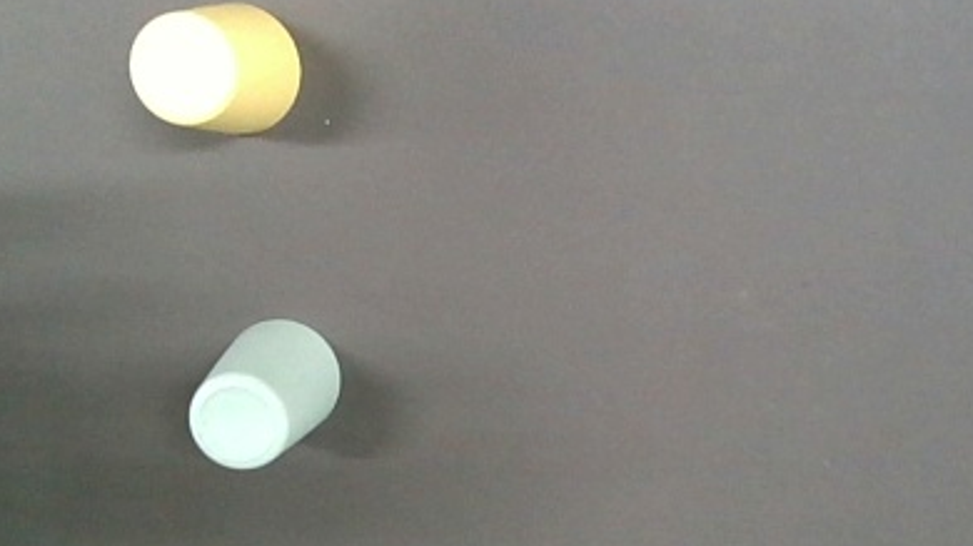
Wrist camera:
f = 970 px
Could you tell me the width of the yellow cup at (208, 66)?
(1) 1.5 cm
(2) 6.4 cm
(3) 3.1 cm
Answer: (2)
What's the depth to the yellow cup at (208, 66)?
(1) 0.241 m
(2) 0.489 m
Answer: (2)
